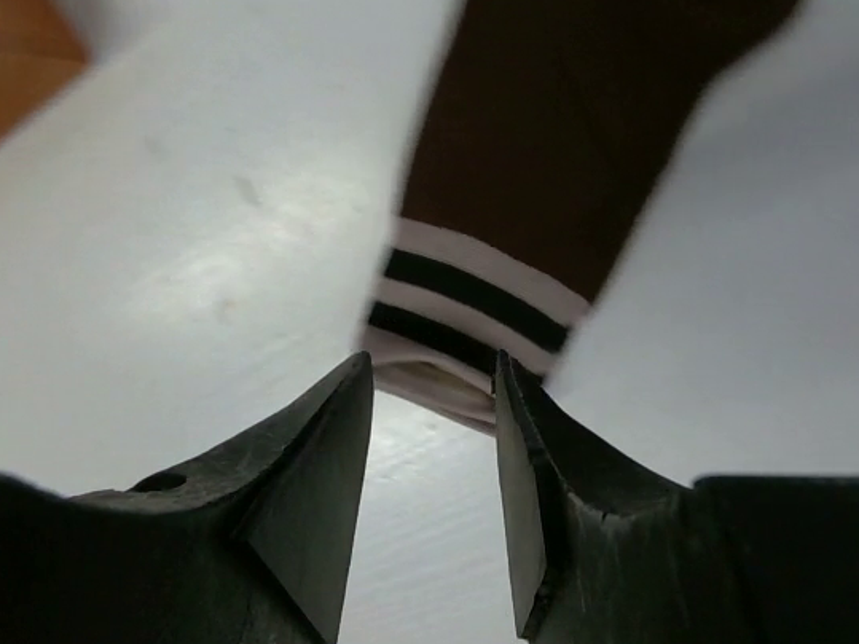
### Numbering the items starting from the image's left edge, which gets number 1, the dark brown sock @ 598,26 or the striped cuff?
The striped cuff.

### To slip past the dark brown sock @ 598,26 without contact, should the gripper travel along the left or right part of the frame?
Left.

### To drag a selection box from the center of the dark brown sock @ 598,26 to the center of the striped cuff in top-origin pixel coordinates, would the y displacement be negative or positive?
Positive.

